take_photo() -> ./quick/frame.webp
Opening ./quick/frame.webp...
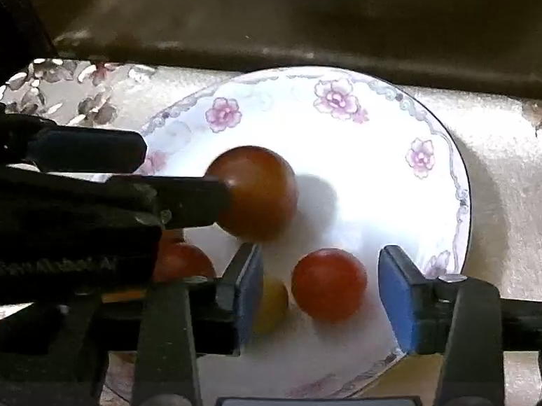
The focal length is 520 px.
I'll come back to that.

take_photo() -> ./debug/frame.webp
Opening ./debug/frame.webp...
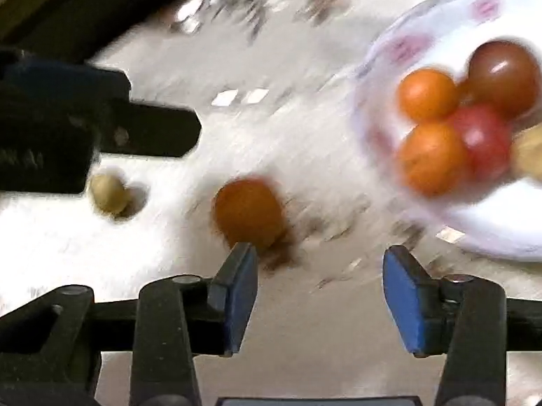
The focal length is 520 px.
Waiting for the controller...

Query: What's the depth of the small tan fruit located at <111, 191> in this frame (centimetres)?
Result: 26.5 centimetres
